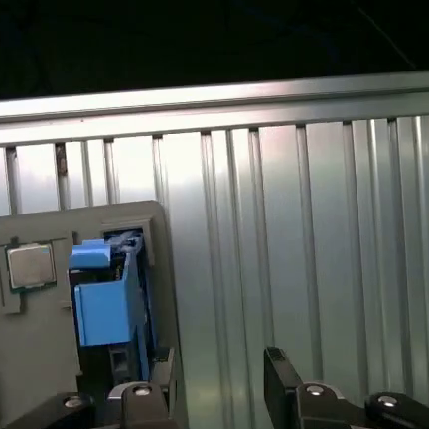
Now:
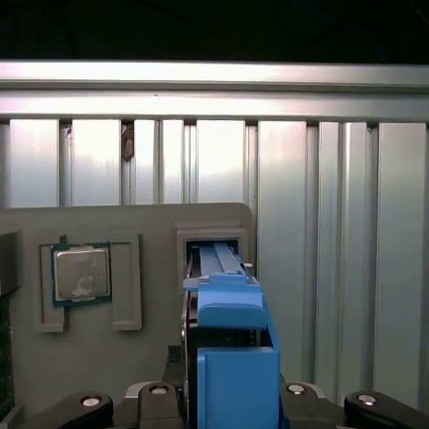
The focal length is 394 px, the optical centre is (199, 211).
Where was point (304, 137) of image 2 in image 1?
[199, 144]
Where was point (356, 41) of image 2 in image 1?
[305, 41]
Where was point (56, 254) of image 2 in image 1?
[9, 252]
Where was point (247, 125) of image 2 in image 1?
[155, 138]
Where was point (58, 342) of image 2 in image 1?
[17, 320]
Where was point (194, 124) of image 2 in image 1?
[113, 141]
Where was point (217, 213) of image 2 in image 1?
[135, 209]
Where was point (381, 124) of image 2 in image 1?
[260, 129]
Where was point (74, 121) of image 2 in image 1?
[17, 147]
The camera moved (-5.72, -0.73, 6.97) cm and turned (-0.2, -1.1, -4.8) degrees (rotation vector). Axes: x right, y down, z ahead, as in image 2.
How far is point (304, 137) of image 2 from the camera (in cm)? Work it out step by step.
Match in image 1: (199, 144)
Lens distortion: small
Without the rotation = (199, 144) rotated by (0.2, 1.1, 4.8) degrees = (212, 143)
Parallax in x = 212 - 304 = -92 px
Pixels from centre = 212 - 199 = 13 px
Depth = (focal length * move right - pixels from centre * move ahead) / parallax = (394 * (-5.72) - 13 * 6.97) / (-92) = (-2253.68 - 90.61) / (-92) = -2344.29 / (-92) = 25.5 cm
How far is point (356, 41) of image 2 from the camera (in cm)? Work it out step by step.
Match in image 1: (305, 41)
Lens distortion: small
Without the rotation = (305, 41) rotated by (0.2, 1.1, 4.8) degrees = (327, 48)
Parallax in x = 327 - 356 = -29 px
Pixels from centre = 327 - 199 = 128 px
Depth = (focal length * move right - pixels from centre * move ahead) / parallax = (394 * (-5.72) - 128 * 6.97) / (-29) = (-2253.68 - 892.16) / (-29) = -3145.84 / (-29) = 108.5 cm
